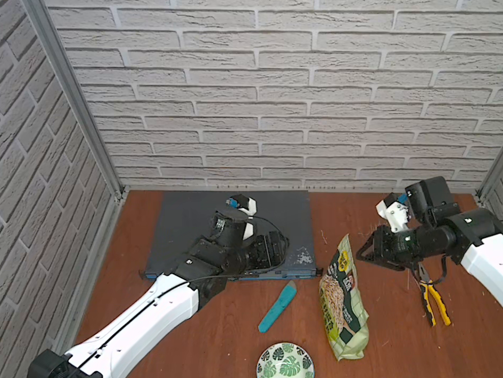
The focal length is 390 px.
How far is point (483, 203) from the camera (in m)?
1.266
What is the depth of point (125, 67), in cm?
95.9
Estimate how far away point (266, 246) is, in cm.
72.3
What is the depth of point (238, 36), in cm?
89.9
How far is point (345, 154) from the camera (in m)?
1.171
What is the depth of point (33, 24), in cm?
84.6
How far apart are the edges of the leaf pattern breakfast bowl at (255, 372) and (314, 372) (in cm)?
12.8
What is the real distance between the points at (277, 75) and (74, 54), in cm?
49.3
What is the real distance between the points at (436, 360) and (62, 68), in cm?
112.7
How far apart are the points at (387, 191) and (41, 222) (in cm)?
97.0
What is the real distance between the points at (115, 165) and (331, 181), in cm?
68.3
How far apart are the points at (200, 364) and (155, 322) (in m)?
0.425
